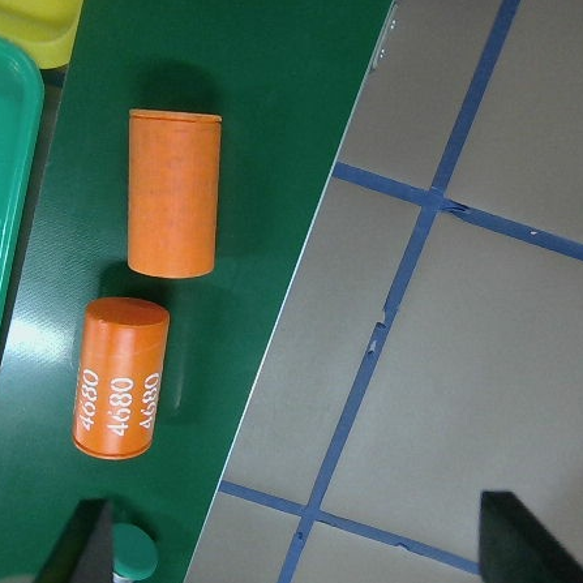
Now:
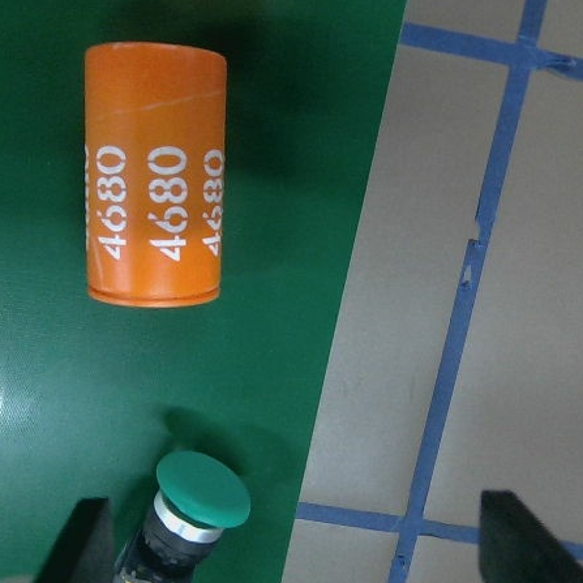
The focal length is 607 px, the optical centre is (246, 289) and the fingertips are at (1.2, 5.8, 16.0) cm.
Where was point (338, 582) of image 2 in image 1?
[254, 543]
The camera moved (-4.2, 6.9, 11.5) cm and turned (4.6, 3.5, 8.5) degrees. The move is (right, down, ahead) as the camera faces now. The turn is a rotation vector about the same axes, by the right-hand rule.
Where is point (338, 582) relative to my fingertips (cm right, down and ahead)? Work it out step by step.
Match in image 1: (254, 543)
Lens distortion: small
With the camera's turn undone = (254, 543) rotated by (-4.6, -3.5, -8.5) degrees = (259, 601)
Disparity in x = 259 - 338 = -79 px
Pixels from centre = 259 - 246 = 13 px
Depth = (focal length × move right - pixels from centre × move ahead) / disparity = (607 × (-4.2) - 13 × 11.5) / (-79) = (-2549.4 - 149.5) / (-79) = -2698.9 / (-79) = 34.2 cm
Right of the camera = (x - centre x) × depth / focal length = (338 - 246) × 34.2 / 607 = 5.2 cm
Down from the camera = (y - centre y) × depth / focal length = (582 - 289) × 34.2 / 607 = 16.5 cm
From the fingertips = (right, down, depth) - fingertips = (5.2, 16.5, 34.2) - (1.2, 5.8, 16.0) = (4.0, 10.7, 18.2) cm
Between the fingers? no
